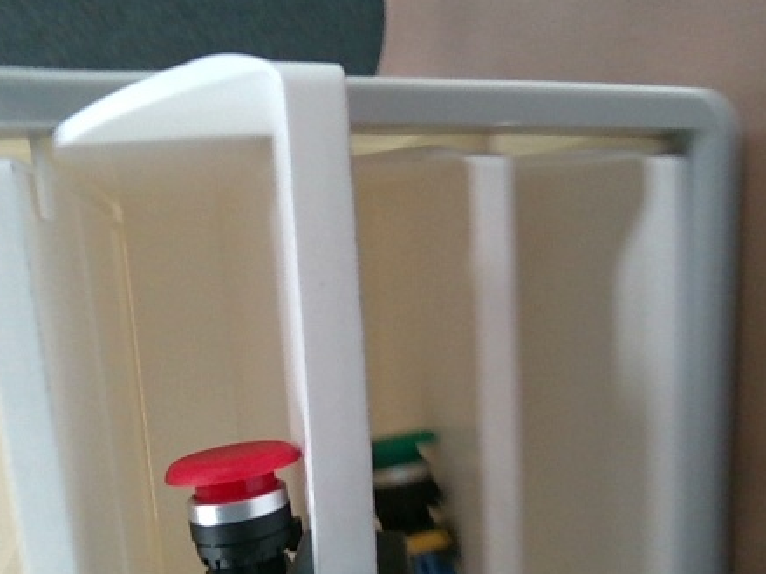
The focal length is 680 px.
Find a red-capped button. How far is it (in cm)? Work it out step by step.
Position in the image: (227, 471)
Endpoints: (229, 446), (240, 499)
Size in the image = sqrt((240 - 229)^2 + (499 - 446)^2) = 54 px
True size: about 1.3 cm
Distance from the camera = focal length * true size / size in the image = 680 * 1.3 / 54 = 16.4 cm
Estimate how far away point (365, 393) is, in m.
0.133
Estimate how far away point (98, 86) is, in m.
0.161
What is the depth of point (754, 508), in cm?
23.3
